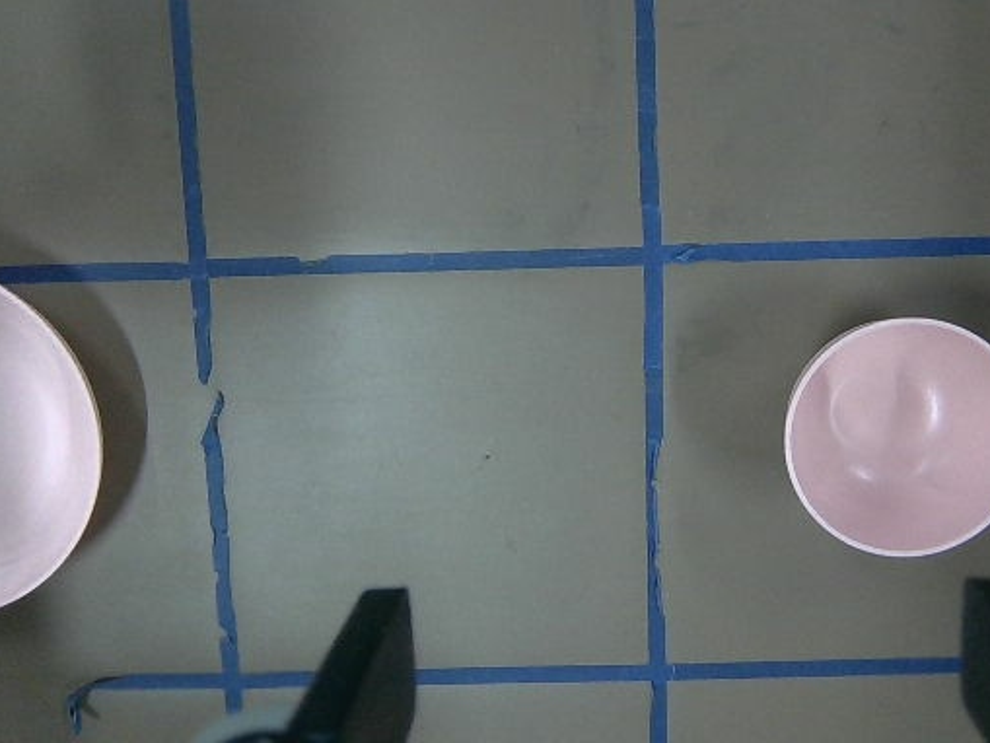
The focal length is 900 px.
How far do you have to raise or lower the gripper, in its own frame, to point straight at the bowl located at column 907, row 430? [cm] 5.8cm down
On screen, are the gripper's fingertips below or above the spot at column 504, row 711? above
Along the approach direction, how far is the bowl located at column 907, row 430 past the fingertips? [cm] around 32.4cm
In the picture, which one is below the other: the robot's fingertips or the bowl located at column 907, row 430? the robot's fingertips
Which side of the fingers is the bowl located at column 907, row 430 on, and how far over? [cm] 14.3cm to the right
